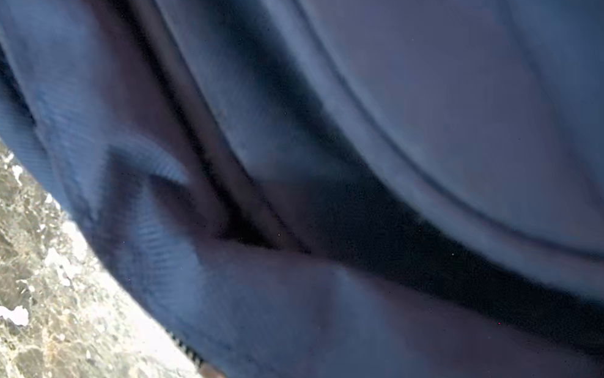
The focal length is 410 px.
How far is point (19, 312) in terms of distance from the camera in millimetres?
170

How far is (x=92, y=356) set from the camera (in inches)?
6.48

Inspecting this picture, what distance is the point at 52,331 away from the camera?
167 millimetres

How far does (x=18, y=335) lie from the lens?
0.17 metres

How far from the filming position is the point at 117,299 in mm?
163
